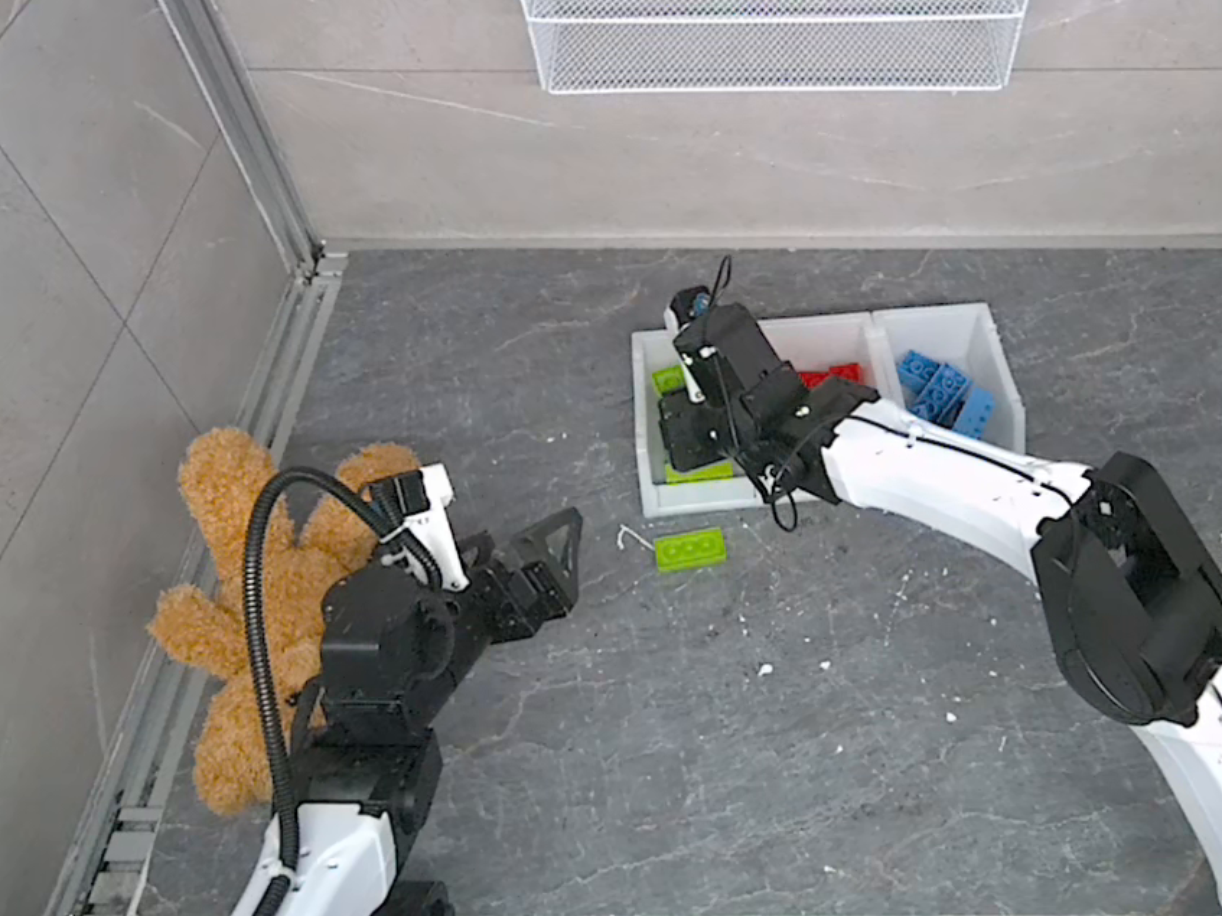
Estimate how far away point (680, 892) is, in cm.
79.9
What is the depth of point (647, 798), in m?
0.842
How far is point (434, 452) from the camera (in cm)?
104.6
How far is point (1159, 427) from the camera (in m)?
1.077
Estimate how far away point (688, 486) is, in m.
0.991
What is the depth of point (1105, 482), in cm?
59.0
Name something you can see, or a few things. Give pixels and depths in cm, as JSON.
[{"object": "green lego brick", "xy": [709, 547], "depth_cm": 97.8}]
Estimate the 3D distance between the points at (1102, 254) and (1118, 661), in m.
0.757
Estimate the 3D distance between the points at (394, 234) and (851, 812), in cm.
83.5
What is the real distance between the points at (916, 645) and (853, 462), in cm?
31.1
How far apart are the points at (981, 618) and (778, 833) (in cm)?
25.9
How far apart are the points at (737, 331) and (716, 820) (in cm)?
39.4
